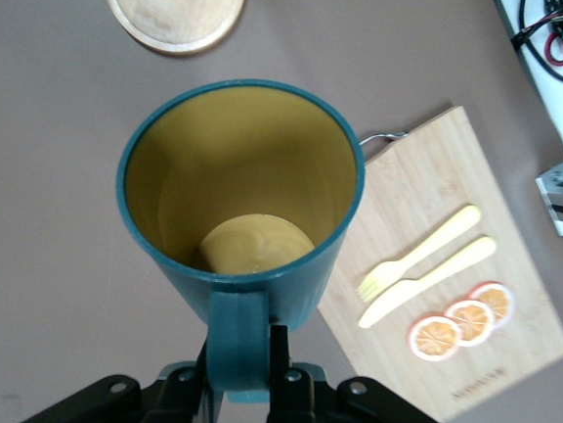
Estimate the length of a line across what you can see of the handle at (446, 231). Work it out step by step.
Real size ≈ 9.9 cm
Edge pixels: (404, 261), (478, 209)
Size in pixels = √((478 - 404)² + (261 - 209)²) = 90 px
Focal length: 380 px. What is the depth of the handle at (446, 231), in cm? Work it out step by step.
Depth = focal length · real size / size in pixels = 380 · 9.9 / 90 = 41.8 cm
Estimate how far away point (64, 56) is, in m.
0.38
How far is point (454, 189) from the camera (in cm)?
41.1
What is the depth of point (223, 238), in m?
0.22
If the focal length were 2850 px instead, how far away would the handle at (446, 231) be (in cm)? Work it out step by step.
Depth = focal length · real size / size in pixels = 2850 · 9.9 / 90 = 313.5 cm
